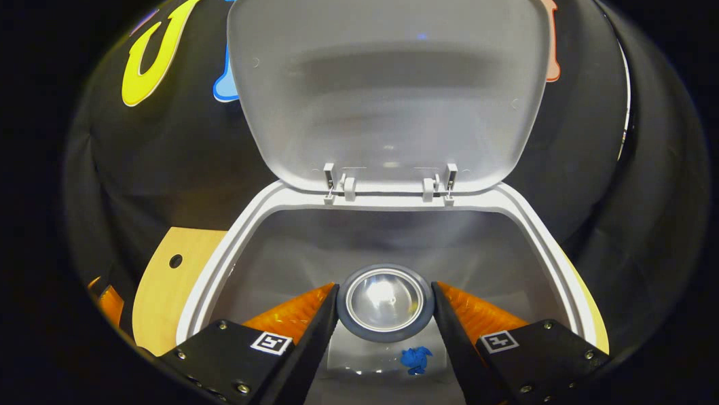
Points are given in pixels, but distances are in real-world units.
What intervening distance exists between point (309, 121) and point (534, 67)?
0.161m

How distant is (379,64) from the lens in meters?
0.102

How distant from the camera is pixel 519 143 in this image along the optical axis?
0.400ft

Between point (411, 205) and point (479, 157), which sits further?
point (411, 205)

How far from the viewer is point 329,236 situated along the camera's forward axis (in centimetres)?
21.2

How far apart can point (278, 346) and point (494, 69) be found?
199mm

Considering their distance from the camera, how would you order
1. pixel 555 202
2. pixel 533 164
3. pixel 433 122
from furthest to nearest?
pixel 555 202 → pixel 533 164 → pixel 433 122

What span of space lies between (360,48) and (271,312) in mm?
180

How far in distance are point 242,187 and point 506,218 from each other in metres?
0.453

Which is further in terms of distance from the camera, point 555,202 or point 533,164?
point 555,202

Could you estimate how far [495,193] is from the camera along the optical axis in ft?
0.513

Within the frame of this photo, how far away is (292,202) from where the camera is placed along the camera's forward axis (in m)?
0.179

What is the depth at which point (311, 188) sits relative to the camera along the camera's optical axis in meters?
0.180

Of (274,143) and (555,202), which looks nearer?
(274,143)

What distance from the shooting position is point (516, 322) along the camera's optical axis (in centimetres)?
7.4

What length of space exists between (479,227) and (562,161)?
18.43 inches

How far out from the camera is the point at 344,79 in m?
0.112

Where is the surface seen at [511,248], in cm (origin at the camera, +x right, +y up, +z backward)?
(11.8, -4.3, -13.7)

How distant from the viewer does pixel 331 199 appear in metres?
0.174

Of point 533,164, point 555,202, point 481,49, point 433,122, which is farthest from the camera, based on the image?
point 555,202

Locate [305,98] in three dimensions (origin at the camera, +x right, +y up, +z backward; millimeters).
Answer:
(-37, 76, -124)

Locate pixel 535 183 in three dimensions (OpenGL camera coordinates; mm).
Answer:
(443, 52, -418)

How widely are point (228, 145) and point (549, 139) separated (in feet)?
2.205
